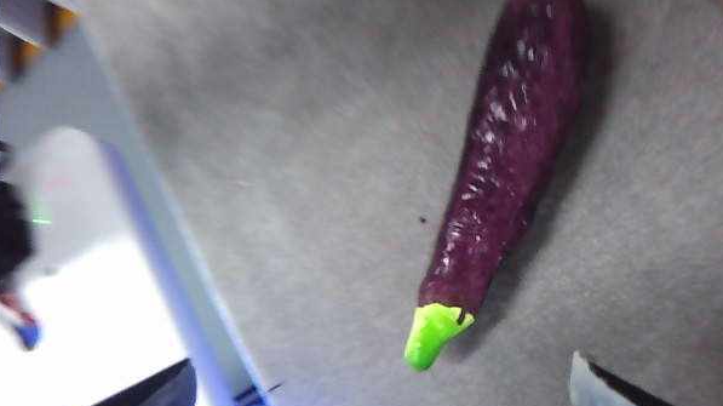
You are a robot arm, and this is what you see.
gripper-frame up/down to the eggplant at [533, 72] ... 6.6 cm up
forward reach from fingertips to the eggplant at [533, 72] ... 11.4 cm
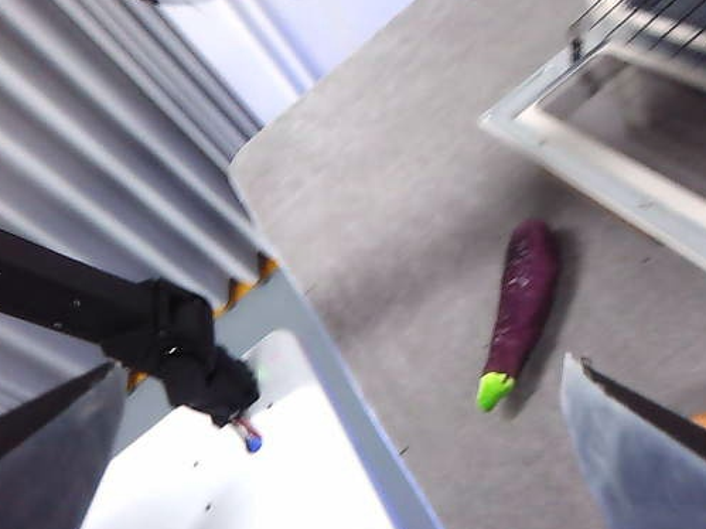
forward reach from fingertips to the eggplant at [531, 262] ... 36.1 cm
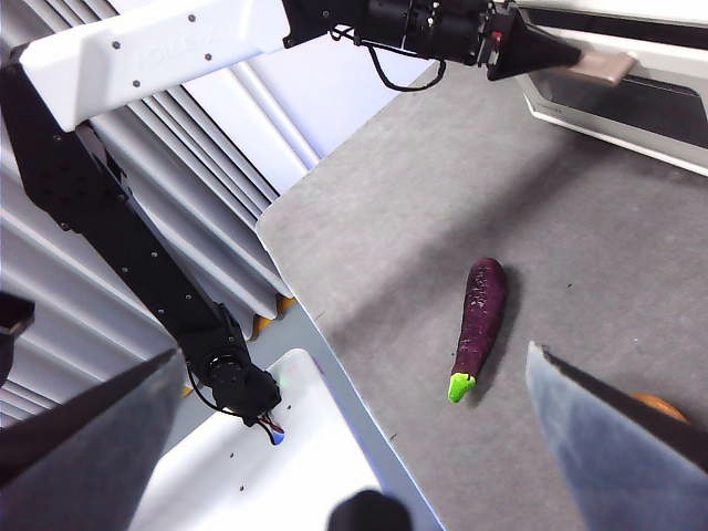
forward reach from fingertips to the eggplant at [485, 295] ... 36.8 cm
